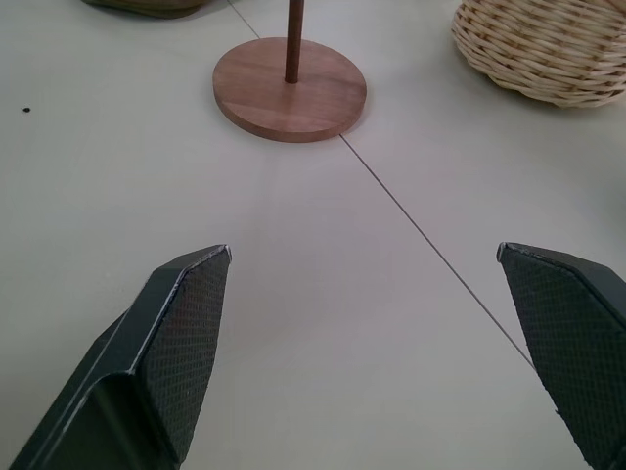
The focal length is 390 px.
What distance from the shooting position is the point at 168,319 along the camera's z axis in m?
0.065

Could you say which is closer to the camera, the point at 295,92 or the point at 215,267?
the point at 215,267

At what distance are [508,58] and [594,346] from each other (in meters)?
0.389

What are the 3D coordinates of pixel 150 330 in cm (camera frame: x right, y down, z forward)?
(-2.5, 1.5, 6.1)

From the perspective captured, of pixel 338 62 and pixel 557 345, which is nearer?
pixel 557 345

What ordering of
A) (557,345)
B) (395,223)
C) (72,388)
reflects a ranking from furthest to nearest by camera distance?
(395,223)
(557,345)
(72,388)

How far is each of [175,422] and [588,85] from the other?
1.513 feet

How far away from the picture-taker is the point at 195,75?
1.186 ft

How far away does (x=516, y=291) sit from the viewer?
94 millimetres

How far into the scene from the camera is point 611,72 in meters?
0.369

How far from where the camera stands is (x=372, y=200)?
11.81 inches

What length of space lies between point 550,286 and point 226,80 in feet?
1.095

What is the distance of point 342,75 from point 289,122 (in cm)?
9.3

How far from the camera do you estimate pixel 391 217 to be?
292 millimetres

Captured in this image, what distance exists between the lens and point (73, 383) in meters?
0.057

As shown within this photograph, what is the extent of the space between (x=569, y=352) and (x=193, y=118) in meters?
0.318

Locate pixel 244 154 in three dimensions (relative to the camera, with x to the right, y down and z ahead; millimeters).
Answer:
(-52, -65, 312)

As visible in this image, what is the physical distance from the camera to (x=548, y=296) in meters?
0.080

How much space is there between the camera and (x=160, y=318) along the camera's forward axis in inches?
2.51

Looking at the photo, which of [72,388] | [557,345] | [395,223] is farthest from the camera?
[395,223]

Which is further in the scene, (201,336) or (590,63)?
(590,63)

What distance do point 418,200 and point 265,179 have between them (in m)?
0.121

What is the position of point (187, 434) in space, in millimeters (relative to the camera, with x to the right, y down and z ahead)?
(-22, 37, 71)
